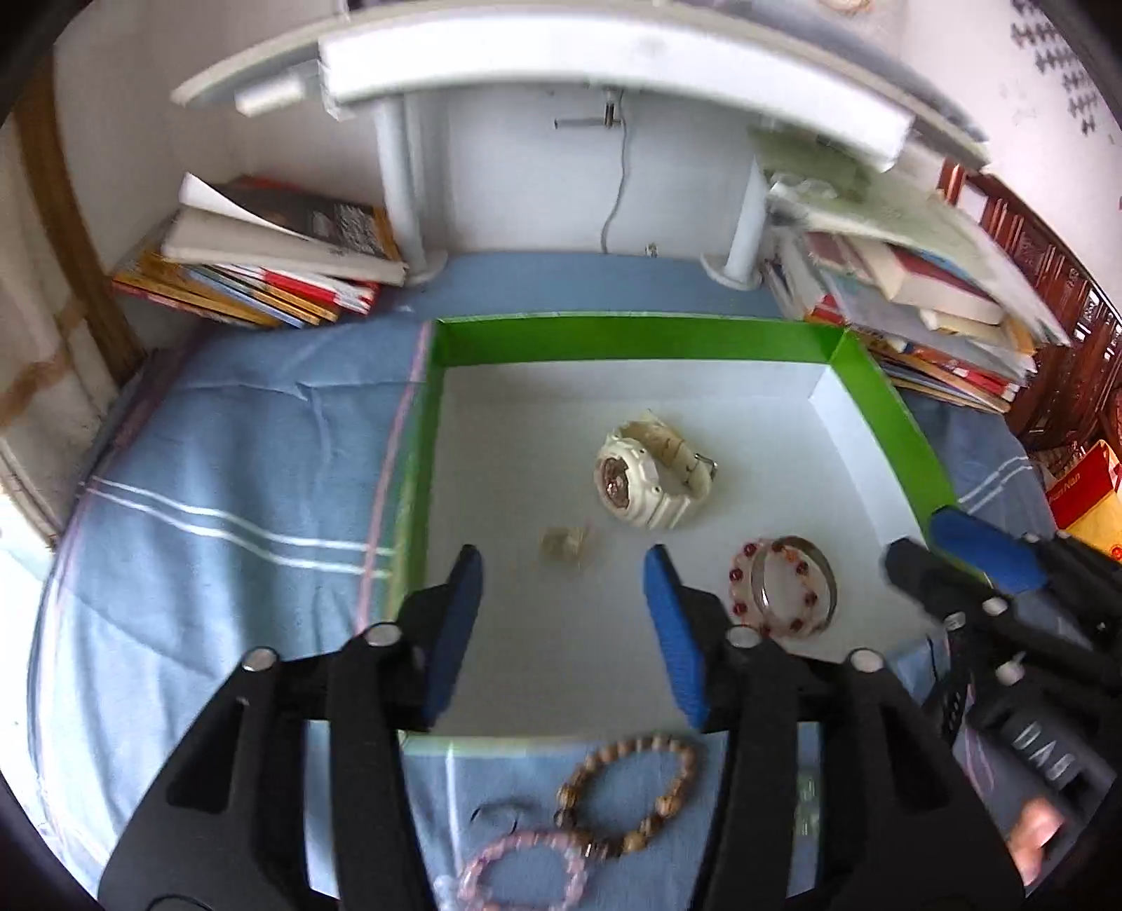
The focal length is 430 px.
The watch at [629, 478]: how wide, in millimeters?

about 55 millimeters

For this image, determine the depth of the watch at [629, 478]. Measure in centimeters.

about 20.6 centimeters

